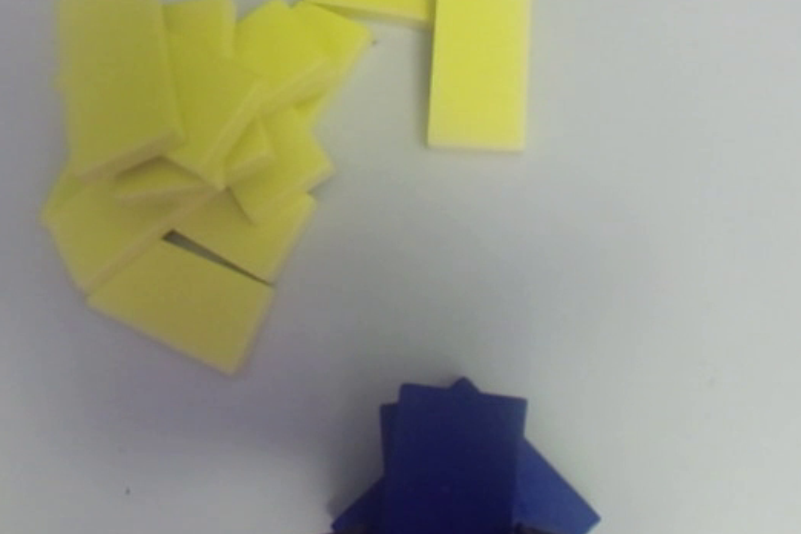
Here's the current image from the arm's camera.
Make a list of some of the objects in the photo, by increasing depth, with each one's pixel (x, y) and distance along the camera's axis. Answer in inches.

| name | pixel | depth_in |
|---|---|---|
| yellow rectangular block | [220, 98] | 4.5 |
| yellow rectangular block | [158, 181] | 4.6 |
| yellow rectangular block | [253, 152] | 5.0 |
| yellow rectangular block | [272, 40] | 5.1 |
| yellow rectangular block | [94, 234] | 5.6 |
| yellow rectangular block | [299, 164] | 5.7 |
| yellow rectangular block | [210, 312] | 5.8 |
| yellow rectangular block | [220, 227] | 5.8 |
| yellow rectangular block | [346, 40] | 5.9 |

